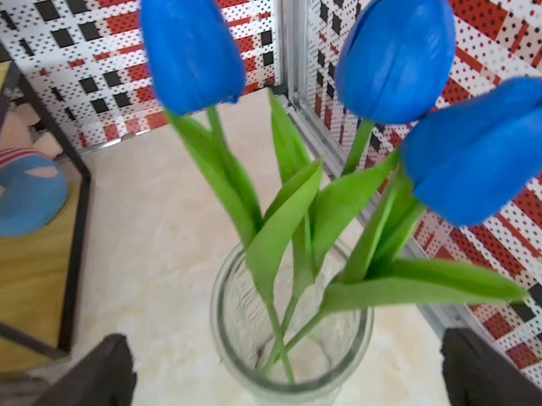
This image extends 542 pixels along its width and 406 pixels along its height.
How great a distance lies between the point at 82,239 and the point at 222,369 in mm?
211

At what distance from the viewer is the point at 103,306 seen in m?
0.38

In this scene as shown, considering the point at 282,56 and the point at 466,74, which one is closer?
the point at 466,74

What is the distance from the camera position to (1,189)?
1.181 feet

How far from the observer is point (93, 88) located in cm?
47.2

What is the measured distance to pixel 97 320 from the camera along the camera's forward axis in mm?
375

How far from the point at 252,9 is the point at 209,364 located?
419 mm

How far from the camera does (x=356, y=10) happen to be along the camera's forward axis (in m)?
0.37

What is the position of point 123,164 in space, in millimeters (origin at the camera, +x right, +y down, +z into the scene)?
(-201, -51, 480)

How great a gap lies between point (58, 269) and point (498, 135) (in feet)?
1.41

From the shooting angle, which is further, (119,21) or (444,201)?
(119,21)

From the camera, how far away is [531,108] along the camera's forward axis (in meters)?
0.08

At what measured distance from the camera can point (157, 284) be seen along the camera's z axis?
391mm

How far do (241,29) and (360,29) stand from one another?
1.429 feet

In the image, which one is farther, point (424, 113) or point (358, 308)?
point (358, 308)

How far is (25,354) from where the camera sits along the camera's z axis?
35.1cm

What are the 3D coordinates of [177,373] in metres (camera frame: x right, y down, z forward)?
(-0.086, 0.146, 0.346)

